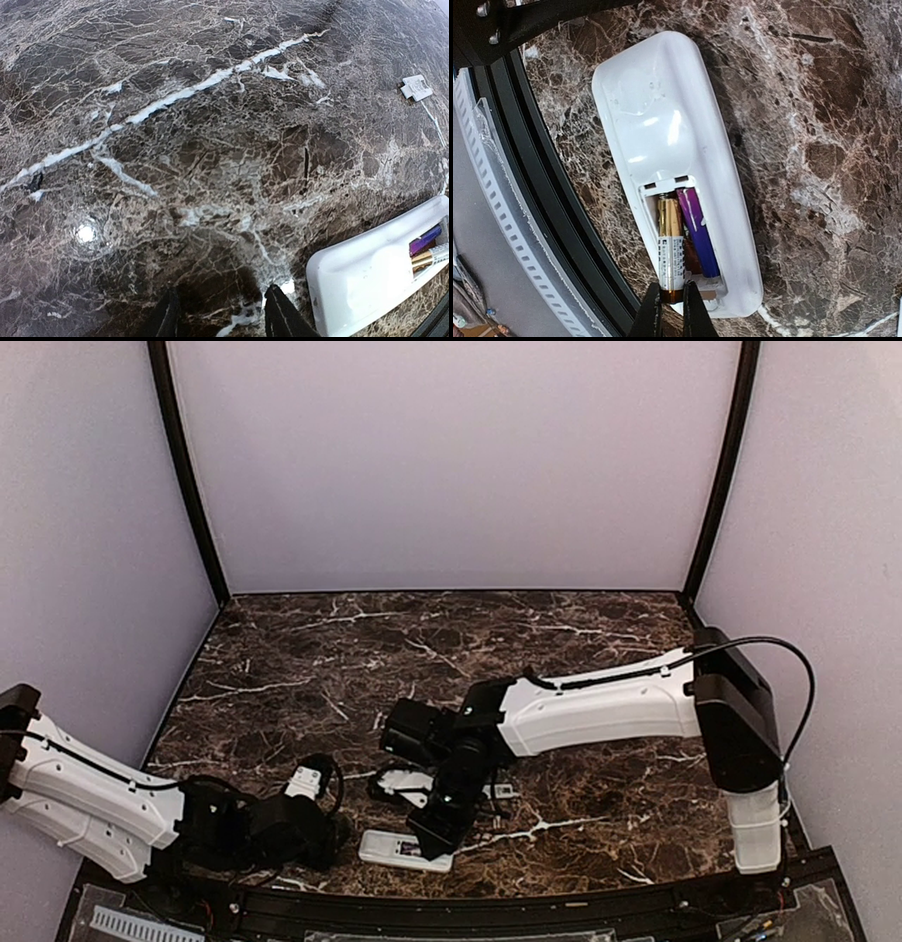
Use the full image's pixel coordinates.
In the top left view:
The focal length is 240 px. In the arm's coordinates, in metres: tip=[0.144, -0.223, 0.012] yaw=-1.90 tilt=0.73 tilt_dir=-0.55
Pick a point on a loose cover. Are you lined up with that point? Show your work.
Loose cover: at (417, 86)
Going straight down, the gripper lands at: (220, 293)
Gap right in the image ≈ 0.193 m
Gap up in the image ≈ 0.146 m
Image right, in the arm's axes = (cos(yaw), sin(yaw)) = (cos(-1.90), sin(-1.90)) = (-0.323, -0.946)
Image up, in the arm's axes = (-sin(yaw), cos(yaw)) = (0.946, -0.323)
Move = gap right × image right + gap up × image up = 0.193 × (-0.323, -0.946) + 0.146 × (0.946, -0.323) = (0.076, -0.230) m
Target = tip + move = (0.144, -0.223) + (0.076, -0.230) = (0.220, -0.453) m
Distance to move = √(0.076² + (-0.230)²) = 0.242 m
Lined up (within 0.02 m)? 0.242 ≥ 0.02, so no
